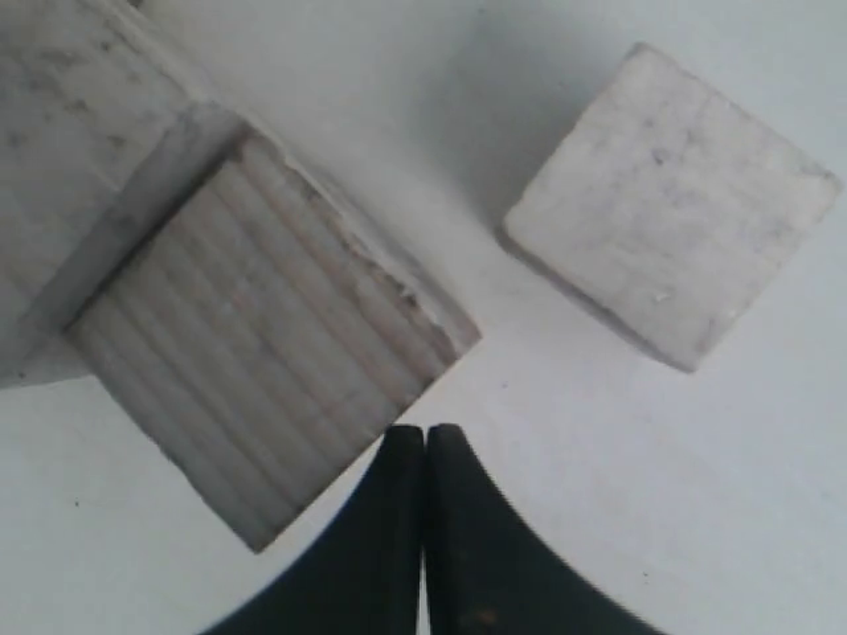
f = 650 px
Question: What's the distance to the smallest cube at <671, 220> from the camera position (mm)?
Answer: 107mm.

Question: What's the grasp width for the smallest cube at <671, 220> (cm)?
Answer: Approximately 4.0cm.

